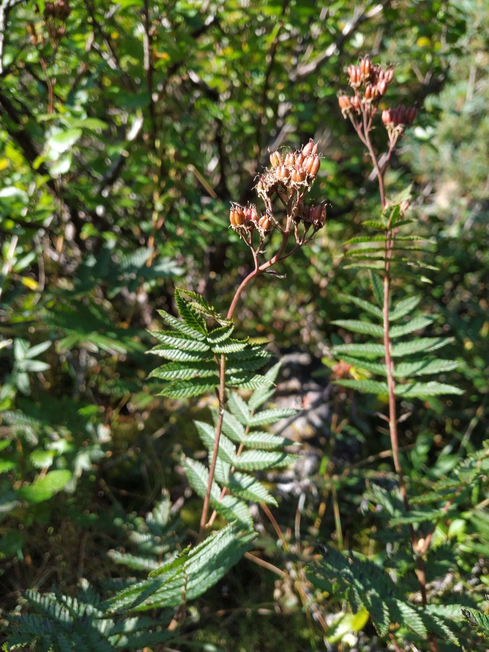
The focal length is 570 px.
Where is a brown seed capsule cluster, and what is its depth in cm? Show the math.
Location: (369, 85)
Edge pixels: (343, 116), (381, 66)
Size in pixels = sqrt((381 - 343)**2 + (116 - 66)**2) = 63 px
True size ~ 4.8 cm
Distance = focal length * true size / size in pixels = 570 * 4.8 / 63 = 43.4 cm
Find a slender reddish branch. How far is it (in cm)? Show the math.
Location: (223, 370)
Edge pixels: (197, 540), (289, 216)
Size in pixels = sqrt((289 - 197)**2 + (540 - 216)**2) = 337 px
True size ~ 20.1 cm
Distance = focal length * true size / size in pixels = 570 * 20.1 / 337 = 34.0 cm
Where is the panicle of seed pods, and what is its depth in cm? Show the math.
Location: (284, 191)
Edge pixels: (246, 242), (317, 143)
Size in pixels = sqrt((317 - 246)**2 + (242 - 143)**2) = 122 px
True size ~ 7.5 cm
Distance = focal length * true size / size in pixels = 570 * 7.5 / 122 = 35.0 cm
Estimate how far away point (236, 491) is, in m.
0.391
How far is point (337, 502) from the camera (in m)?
0.608
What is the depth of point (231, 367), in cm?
36.3
